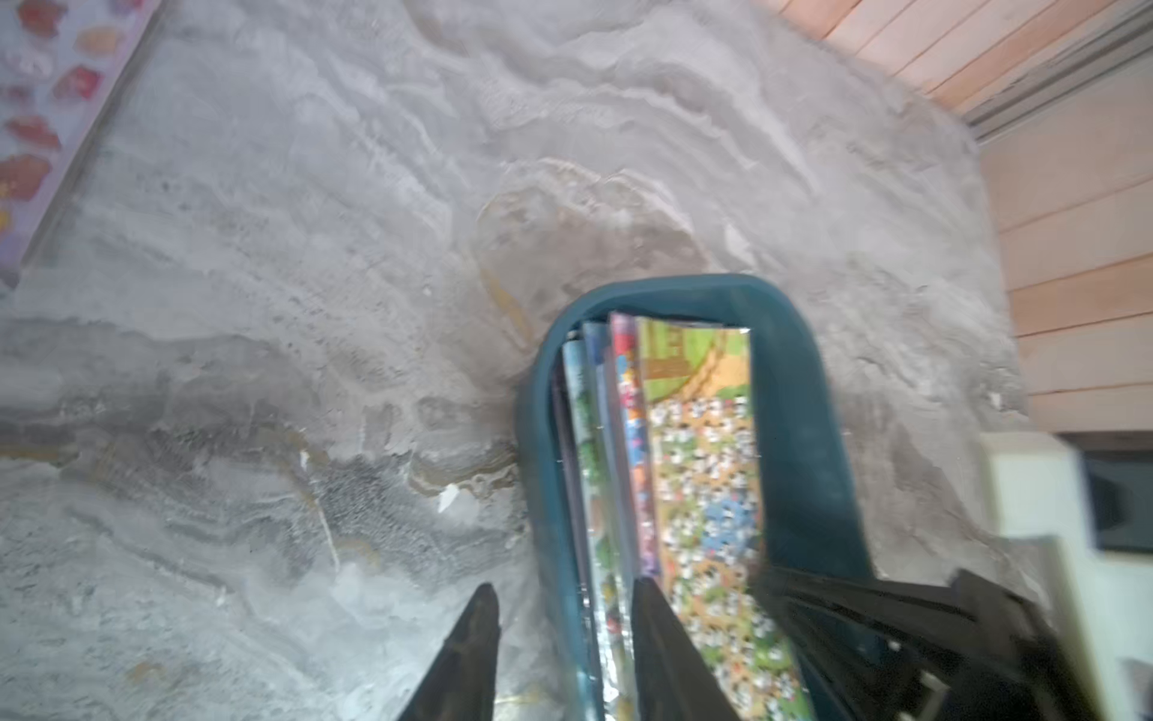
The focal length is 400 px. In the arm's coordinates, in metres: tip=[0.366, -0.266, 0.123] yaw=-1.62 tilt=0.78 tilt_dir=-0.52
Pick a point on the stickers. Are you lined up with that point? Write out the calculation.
Stickers: at (599, 437)
Where the gripper would land if lowered vertically: (473, 529)
Error right in the picture ≈ 0.044 m
Error up in the picture ≈ 0.038 m
Picture right, in the arm's axes = (cos(yaw), sin(yaw)) = (cos(-1.62), sin(-1.62)) = (-0.049, -0.999)
Picture up, in the arm's axes = (-sin(yaw), cos(yaw)) = (0.999, -0.049)
Move = error right × picture right + error up × picture up = 0.044 × (-0.049, -0.999) + 0.038 × (0.999, -0.049) = (0.036, -0.046) m
New position = tip + move = (0.366, -0.266) + (0.036, -0.046) = (0.402, -0.312) m
Distance to move = √(0.036² + (-0.046)²) = 0.058 m
Lined up (within 0.02 m)? 0.058 ≥ 0.02, so no
